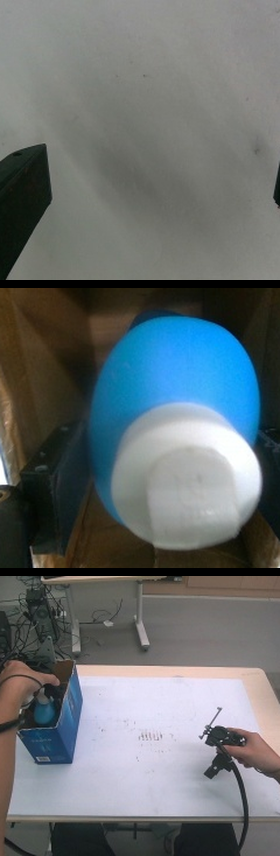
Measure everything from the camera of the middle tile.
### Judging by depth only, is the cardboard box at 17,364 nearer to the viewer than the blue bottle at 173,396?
no

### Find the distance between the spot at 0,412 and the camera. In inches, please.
I'd say 3.4 inches.

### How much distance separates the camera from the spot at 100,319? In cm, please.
The camera is 22.8 centimeters from the spot at 100,319.

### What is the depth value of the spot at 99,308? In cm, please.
I'd say 22.4 centimeters.

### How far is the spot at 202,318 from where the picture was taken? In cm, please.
It's 22.4 centimeters away.

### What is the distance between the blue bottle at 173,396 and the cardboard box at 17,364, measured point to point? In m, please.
Just about 0.060 meters.

